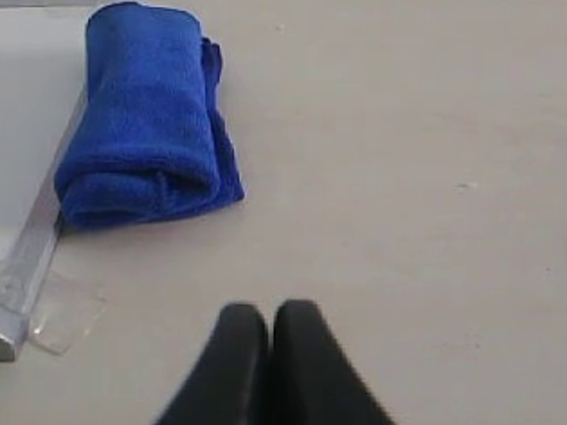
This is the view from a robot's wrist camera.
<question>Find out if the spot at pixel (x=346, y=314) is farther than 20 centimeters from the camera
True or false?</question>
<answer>True</answer>
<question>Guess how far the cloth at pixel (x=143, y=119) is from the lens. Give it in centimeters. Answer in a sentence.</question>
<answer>The cloth at pixel (x=143, y=119) has a depth from the camera of 39.7 centimeters.</answer>
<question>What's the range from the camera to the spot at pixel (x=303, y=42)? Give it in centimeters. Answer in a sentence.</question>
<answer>The spot at pixel (x=303, y=42) sits 53.5 centimeters from the camera.</answer>
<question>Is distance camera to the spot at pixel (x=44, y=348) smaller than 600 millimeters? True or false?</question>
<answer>True</answer>
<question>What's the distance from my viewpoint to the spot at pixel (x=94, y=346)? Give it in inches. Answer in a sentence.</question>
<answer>In camera coordinates, the spot at pixel (x=94, y=346) has a depth of 13.8 inches.</answer>
